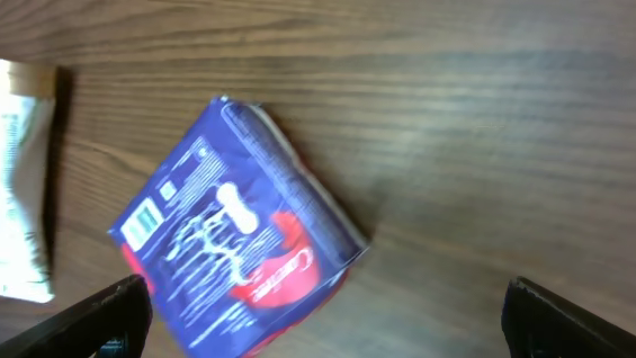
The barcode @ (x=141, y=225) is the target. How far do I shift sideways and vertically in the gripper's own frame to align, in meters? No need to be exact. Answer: left by 0.11 meters; down by 0.06 meters
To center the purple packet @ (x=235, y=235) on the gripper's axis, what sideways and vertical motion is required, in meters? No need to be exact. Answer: left by 0.05 meters; down by 0.05 meters
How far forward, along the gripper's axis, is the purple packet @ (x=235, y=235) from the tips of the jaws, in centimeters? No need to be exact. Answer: about 9 centimeters
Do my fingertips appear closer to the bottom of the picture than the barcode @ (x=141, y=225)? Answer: yes
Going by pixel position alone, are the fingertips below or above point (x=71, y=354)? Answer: above
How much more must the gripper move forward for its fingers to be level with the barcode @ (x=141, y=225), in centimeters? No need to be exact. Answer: about 11 centimeters
